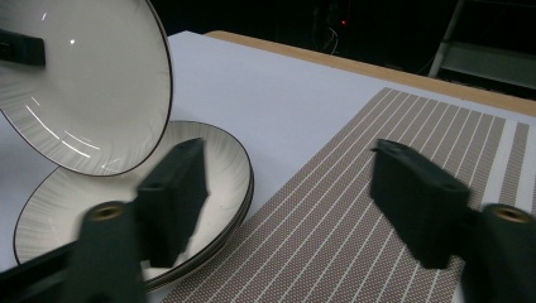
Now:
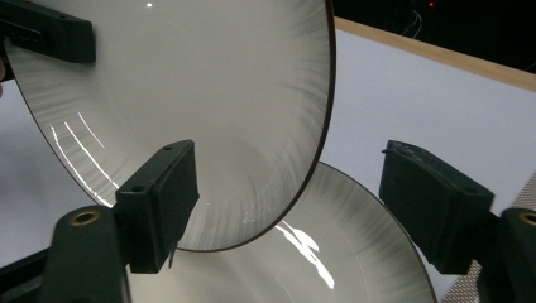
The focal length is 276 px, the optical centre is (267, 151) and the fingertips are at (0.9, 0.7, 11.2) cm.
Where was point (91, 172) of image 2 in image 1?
[45, 140]
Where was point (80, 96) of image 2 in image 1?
[34, 90]
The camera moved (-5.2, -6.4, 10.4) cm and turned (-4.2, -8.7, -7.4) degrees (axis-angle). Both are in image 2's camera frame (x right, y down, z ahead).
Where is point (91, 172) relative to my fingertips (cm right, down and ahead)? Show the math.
In image 1: (45, 140)
Lens distortion: small
Without the rotation = (45, 140) rotated by (4.2, 8.7, 7.4) degrees = (109, 98)
Shift in y = 98 - 172 = -74 px
Pixels from centre = 98 - 151 = -53 px
Depth = (focal length * move down - pixels from centre * move ahead) / shift = (276 * (-6.4) - (-53) * 10.4) / (-74) = (-1766.4 - (-551.2)) / (-74) = -1215.2 / (-74) = 16.4 cm
Right of the camera = (x - centre x) * depth / focal length = (91 - 267) * 16.4 / 276 = -10.5 cm
Down from the camera = (y - centre y) * depth / focal length = (172 - 151) * 16.4 / 276 = 1.2 cm
From the fingertips = (right, down, depth) - fingertips = (-10.5, 1.2, 16.4) - (0.9, 0.7, 11.2) = (-11.4, 0.5, 5.2) cm
Between the fingers? no
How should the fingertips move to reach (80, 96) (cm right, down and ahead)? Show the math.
In image 1: (34, 90)
Lens distortion: small
Without the rotation = (34, 90) rotated by (4.2, 8.7, 7.4) degrees = (104, 51)
Shift in y = 51 - 96 = -45 px
Pixels from centre = 51 - 151 = -100 px
Depth = (focal length * move down - pixels from centre * move ahead) / shift = (276 * (-6.4) - (-100) * 10.4) / (-45) = (-1766.4 - (-1040)) / (-45) = -726.4 / (-45) = 16.1 cm
Right of the camera = (x - centre x) * depth / focal length = (80 - 267) * 16.1 / 276 = -10.9 cm
Down from the camera = (y - centre y) * depth / focal length = (96 - 151) * 16.1 / 276 = -3.2 cm
From the fingertips = (right, down, depth) - fingertips = (-10.9, -3.2, 16.1) - (0.9, 0.7, 11.2) = (-11.8, -3.9, 4.9) cm
Between the fingers? no
